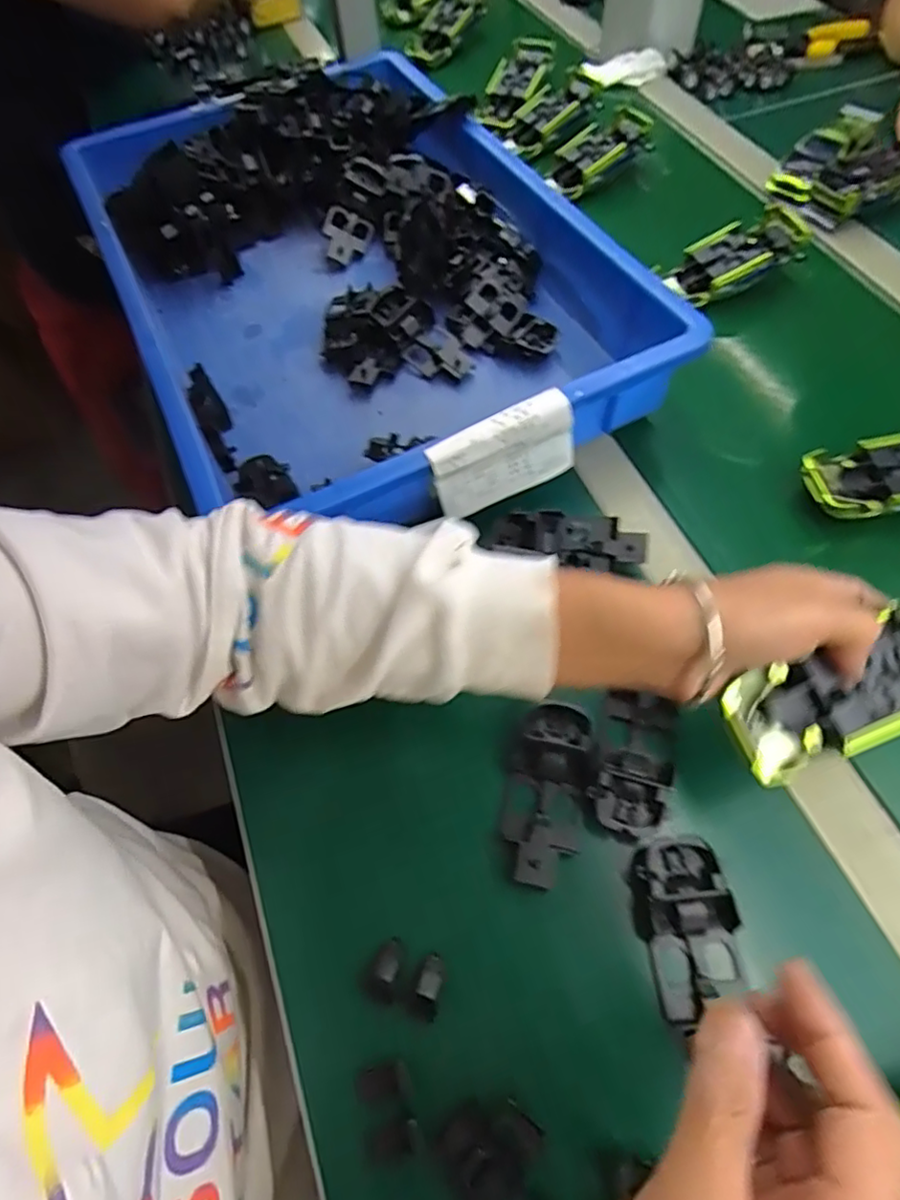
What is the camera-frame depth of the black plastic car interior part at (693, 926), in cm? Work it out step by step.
Opposite edges: (636, 848), (694, 1033)
True size across the line of sight ≈ 9.9 cm
Size in pixels = √((694 - 636)² + (1033 - 848)²) = 194 px
Focal length ≈ 610 px
Depth = focal length · true size / size in pixels = 610 · 9.9 / 194 = 31.1 cm
